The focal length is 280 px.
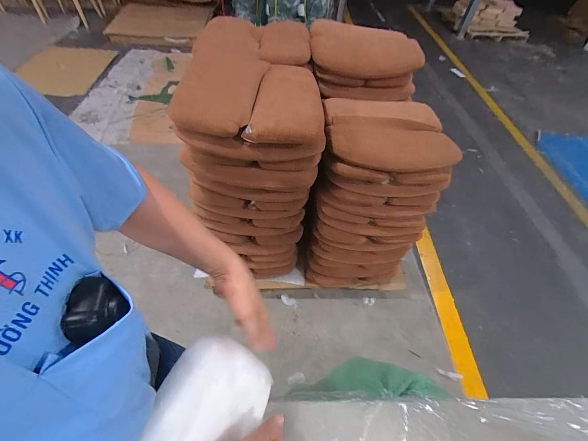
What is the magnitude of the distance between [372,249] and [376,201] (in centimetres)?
30.3

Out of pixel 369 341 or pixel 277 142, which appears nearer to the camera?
pixel 277 142

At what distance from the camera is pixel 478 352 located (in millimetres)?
1401

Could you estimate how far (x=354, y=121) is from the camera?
3.382 ft

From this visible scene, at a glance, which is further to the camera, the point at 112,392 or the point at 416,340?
the point at 416,340

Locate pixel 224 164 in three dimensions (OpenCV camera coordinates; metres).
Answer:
(-0.213, -0.171, 0.861)

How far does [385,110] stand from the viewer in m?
1.07

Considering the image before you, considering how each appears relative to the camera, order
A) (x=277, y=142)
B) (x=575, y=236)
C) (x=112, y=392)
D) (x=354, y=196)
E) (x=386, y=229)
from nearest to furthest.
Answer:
1. (x=112, y=392)
2. (x=277, y=142)
3. (x=354, y=196)
4. (x=386, y=229)
5. (x=575, y=236)

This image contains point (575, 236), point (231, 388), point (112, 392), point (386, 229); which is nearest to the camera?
point (112, 392)

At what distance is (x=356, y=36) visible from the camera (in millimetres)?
1148

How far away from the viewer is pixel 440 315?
150.1 centimetres

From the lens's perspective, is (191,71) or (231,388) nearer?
(231,388)

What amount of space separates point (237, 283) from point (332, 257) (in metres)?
0.90

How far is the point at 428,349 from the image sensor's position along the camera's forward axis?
1.36 metres

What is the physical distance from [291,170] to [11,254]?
2.453ft

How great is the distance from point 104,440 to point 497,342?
170.0cm

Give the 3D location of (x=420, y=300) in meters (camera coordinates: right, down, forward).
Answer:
(0.689, 0.437, 1.539)

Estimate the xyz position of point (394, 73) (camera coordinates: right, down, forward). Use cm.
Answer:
(38.4, -56.4, 108.0)

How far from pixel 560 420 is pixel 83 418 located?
0.77 metres

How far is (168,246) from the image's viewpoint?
1.401ft

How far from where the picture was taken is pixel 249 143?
79.3cm

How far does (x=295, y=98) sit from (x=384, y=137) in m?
0.33

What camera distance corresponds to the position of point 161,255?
1.47 metres
